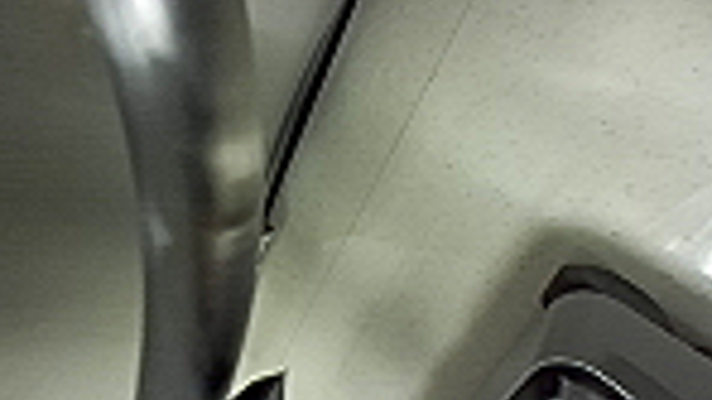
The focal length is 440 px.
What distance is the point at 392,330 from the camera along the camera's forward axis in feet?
2.80

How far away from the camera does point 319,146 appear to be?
2.963ft

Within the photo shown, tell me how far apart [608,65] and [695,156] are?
15.7 centimetres

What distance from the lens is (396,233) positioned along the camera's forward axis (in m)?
0.82

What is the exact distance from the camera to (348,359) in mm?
943

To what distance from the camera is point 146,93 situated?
18.1 centimetres

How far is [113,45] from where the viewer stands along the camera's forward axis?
17.4 cm

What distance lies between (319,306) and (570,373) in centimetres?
65.7

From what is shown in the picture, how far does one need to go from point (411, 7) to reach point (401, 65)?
9.6cm

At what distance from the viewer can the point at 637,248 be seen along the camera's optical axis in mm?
576

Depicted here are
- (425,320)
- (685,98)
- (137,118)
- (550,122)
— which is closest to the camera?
(137,118)

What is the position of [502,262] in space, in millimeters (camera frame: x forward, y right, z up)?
(697, 236, -101)

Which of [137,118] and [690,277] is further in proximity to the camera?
[690,277]

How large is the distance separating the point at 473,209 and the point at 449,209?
1.71 inches

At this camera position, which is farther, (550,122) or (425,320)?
(425,320)

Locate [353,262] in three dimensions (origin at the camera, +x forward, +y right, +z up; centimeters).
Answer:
(89.2, -0.4, -12.8)

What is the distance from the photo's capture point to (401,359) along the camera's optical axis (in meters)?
0.85
